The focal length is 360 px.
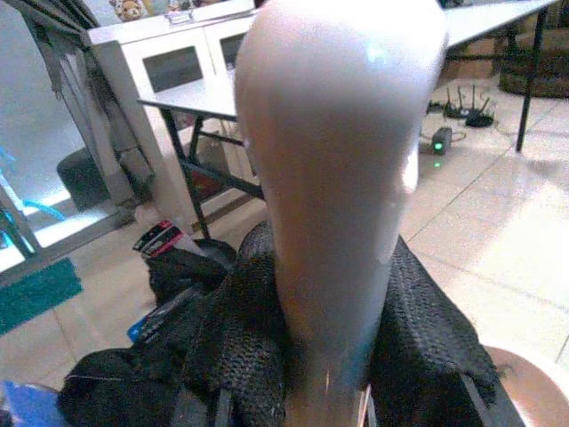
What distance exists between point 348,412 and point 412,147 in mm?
57

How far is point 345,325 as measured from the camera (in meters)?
0.06

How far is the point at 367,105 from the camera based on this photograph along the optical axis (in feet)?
0.20

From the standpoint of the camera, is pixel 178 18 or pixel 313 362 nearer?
pixel 313 362

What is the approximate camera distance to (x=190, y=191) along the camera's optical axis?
1281 mm

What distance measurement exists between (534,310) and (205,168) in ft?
3.24

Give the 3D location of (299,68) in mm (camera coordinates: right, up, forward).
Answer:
(2, 24, 61)

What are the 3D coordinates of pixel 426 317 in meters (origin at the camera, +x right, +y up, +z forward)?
(0.024, -0.017, 0.062)

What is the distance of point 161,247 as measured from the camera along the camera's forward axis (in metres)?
1.00

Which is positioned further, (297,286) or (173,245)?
(173,245)

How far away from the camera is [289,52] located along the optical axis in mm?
62

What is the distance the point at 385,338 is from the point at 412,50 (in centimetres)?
5.0

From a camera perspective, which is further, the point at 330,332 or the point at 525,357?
the point at 525,357

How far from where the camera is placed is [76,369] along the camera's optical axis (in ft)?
2.24

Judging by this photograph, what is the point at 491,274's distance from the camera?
1.09 metres

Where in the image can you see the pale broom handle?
[342, 160]

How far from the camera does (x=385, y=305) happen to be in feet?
0.22
